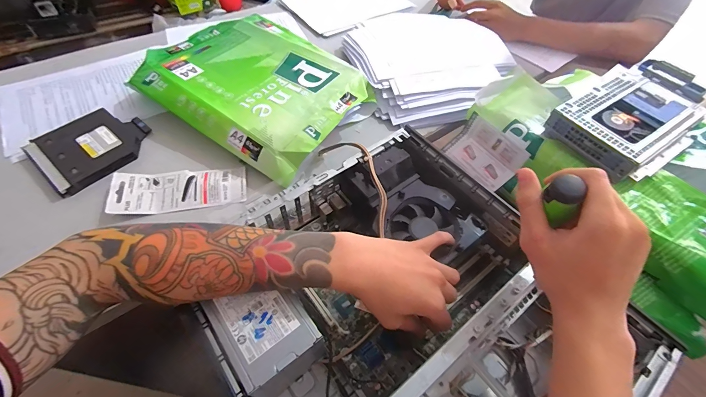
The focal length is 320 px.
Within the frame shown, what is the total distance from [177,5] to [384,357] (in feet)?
8.383

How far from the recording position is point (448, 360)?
28.0cm

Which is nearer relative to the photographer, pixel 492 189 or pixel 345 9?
pixel 492 189

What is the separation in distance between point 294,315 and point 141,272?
133 millimetres

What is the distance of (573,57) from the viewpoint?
76.4 centimetres

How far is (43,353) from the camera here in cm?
23.6

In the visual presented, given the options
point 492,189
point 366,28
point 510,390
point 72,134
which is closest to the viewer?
point 510,390

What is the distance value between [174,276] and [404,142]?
1.019 ft

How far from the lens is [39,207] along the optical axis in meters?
0.461

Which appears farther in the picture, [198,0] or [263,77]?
[198,0]

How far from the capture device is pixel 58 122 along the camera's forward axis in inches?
21.75

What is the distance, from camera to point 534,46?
770 mm

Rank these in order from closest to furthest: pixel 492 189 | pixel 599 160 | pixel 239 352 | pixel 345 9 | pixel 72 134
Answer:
1. pixel 239 352
2. pixel 599 160
3. pixel 492 189
4. pixel 72 134
5. pixel 345 9

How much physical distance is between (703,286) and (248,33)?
2.525 ft

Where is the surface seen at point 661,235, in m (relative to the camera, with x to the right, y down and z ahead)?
(0.337, 0.040, 0.348)

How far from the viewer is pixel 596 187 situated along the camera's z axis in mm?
241

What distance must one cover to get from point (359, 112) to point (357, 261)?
37.3cm

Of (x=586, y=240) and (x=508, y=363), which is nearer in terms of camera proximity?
(x=586, y=240)

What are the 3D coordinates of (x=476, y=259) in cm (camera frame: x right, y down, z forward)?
(16.3, 8.1, 42.2)

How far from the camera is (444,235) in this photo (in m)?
0.352

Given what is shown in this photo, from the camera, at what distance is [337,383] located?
1.127 feet

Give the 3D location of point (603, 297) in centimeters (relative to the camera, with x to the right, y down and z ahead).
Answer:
(18.4, 7.3, 23.5)

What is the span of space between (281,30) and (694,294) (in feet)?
2.442
